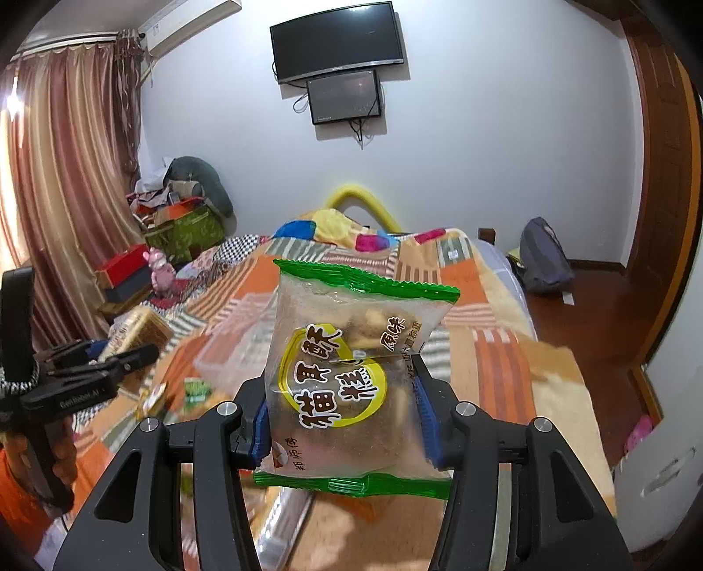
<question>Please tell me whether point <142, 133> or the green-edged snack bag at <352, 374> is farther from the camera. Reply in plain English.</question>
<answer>Looking at point <142, 133> and the green-edged snack bag at <352, 374>, the one further back is point <142, 133>.</answer>
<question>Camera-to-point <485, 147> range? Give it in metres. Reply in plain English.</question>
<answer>Point <485, 147> has a depth from the camera of 1.24 m.</answer>
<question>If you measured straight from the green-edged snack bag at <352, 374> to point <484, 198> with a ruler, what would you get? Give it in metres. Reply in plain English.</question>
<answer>The 3D distance between the green-edged snack bag at <352, 374> and point <484, 198> comes to 1.67 m.</answer>
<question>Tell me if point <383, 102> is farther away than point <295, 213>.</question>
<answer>No</answer>
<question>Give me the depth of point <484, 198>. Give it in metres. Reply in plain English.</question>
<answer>The estimated depth of point <484, 198> from the camera is 1.41 m.</answer>
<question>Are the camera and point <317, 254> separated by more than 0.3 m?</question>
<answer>Yes</answer>
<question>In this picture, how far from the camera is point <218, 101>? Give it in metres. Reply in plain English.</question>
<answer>The camera's distance to point <218, 101> comes out to 1.37 m.</answer>
